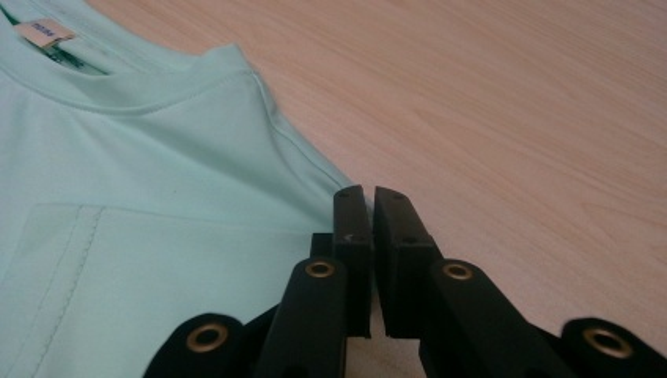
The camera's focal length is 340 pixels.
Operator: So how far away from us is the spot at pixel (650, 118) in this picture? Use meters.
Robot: It's roughly 0.149 m from the lens.
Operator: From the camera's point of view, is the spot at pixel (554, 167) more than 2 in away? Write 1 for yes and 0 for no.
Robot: 1
